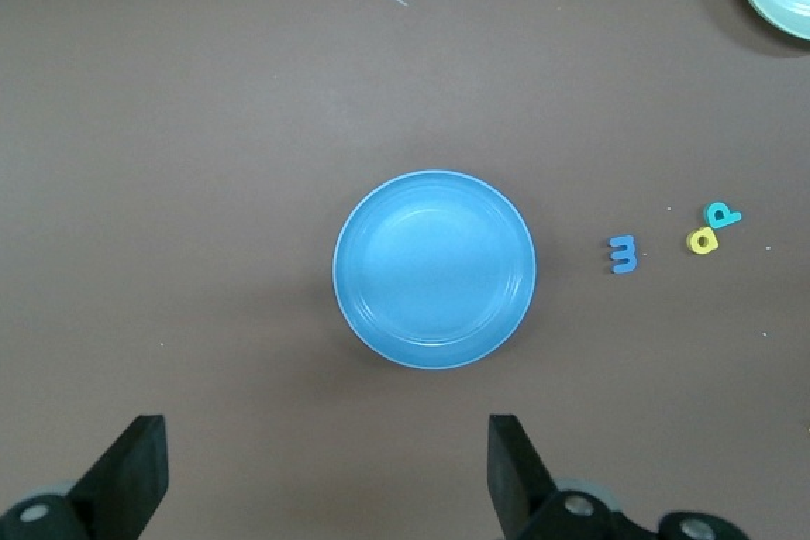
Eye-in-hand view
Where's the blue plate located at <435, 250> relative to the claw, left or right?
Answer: Right.
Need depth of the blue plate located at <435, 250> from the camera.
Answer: 21.6 inches.
